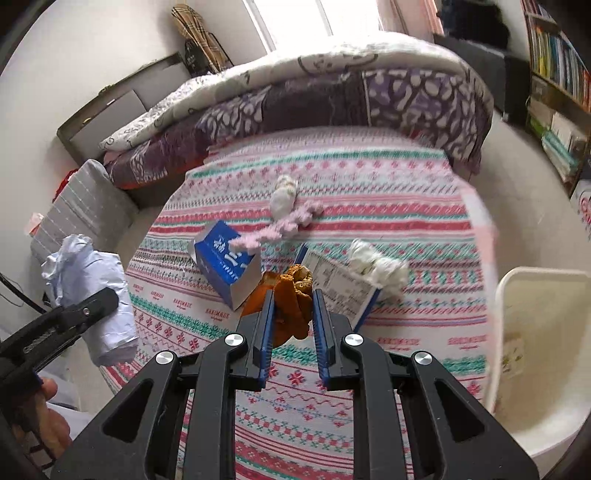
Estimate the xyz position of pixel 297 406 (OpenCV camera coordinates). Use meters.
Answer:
(0.001, 0.157, 0.175)

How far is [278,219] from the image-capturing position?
0.316 m

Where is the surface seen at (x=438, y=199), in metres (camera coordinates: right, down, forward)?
(0.193, -0.057, 0.260)

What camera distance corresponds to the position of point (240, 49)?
1899 millimetres

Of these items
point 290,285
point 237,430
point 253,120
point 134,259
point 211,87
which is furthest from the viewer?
point 211,87

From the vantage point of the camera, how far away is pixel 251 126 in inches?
21.73

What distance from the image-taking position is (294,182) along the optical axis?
0.338 m

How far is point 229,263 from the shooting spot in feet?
0.873

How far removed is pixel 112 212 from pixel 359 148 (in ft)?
4.584

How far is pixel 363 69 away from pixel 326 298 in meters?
0.531

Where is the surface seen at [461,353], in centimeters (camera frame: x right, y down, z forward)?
(15.3, 10.4, 15.0)

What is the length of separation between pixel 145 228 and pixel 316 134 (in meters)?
1.069

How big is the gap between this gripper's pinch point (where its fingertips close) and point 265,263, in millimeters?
167

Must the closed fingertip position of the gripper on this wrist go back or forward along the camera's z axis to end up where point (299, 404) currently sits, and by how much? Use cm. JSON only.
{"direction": "forward", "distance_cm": 4.6}

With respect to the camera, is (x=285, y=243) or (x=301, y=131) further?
(x=301, y=131)

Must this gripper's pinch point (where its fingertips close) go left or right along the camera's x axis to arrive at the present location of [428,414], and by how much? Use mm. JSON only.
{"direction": "right", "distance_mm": 35}

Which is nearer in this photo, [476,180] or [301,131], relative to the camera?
[301,131]

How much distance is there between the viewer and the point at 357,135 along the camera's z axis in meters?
0.407

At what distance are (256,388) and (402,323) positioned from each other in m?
0.176

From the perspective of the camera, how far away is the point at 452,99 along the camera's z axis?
327mm

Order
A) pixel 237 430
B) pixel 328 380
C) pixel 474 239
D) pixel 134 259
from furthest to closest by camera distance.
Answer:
pixel 134 259
pixel 474 239
pixel 237 430
pixel 328 380

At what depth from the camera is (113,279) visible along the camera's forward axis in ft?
0.462

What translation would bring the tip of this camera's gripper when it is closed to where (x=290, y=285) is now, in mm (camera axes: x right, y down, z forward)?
(-4, -16, -21)

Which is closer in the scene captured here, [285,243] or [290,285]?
[290,285]

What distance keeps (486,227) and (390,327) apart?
0.589 ft

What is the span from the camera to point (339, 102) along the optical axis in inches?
17.55

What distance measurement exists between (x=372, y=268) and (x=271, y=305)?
5.27 inches
